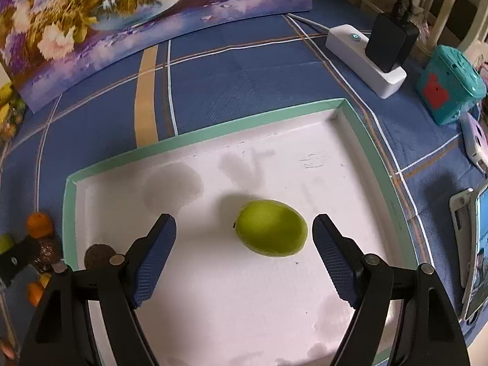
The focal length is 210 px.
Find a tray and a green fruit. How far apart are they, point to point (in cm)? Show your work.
Tray: pixel (209, 134), depth ≈ 17.2 cm
Green fruit: pixel (271, 227), depth ≈ 12.5 cm
Offset across the image ≈ 7.7 cm
Depth offset = 17.2 - 12.5 = 4.7 cm
Straight-line distance = √(offset across the image² + depth offset²) = √(7.7² + 4.7²) = 9.0 cm
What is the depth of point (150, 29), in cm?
25.3
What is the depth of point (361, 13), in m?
0.29
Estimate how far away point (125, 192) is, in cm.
17.9
